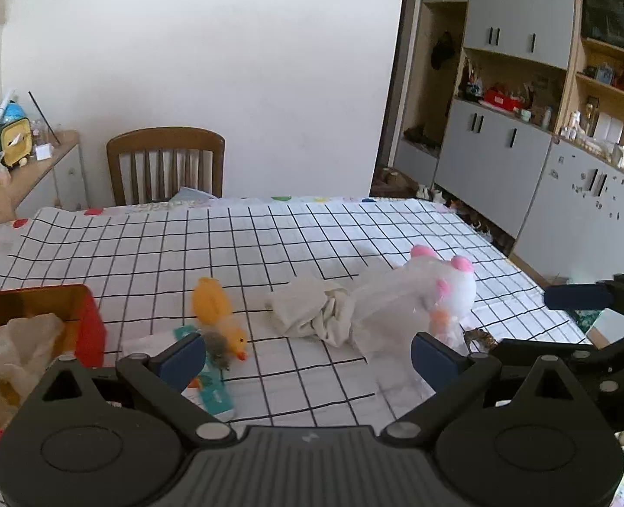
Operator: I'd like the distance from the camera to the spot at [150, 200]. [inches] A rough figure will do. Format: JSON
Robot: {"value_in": 44}
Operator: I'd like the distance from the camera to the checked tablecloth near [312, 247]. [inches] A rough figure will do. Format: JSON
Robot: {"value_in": 20}
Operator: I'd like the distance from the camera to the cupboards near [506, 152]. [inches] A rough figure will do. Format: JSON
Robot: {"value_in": 76}
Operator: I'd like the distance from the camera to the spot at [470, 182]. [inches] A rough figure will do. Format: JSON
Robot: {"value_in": 91}
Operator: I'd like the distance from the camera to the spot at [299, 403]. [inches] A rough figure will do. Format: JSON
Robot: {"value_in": 11}
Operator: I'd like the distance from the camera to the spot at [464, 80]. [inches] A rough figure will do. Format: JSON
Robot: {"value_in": 88}
